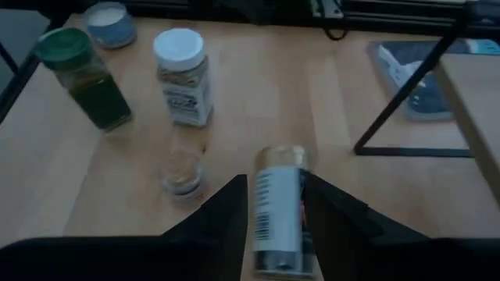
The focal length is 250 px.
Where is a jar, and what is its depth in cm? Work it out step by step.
Pixel: (65, 51)
Edge pixels: (69, 91), (102, 63)
Apparent span = √((102 - 69)² + (91 - 63)²) = 43 px
Actual span ≈ 4.0 cm
Distance = focal length · actual span / apparent span = 250 · 4.0 / 43 = 23.3 cm
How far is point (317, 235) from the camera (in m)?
0.09
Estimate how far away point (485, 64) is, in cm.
17.9
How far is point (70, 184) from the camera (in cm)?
26.7
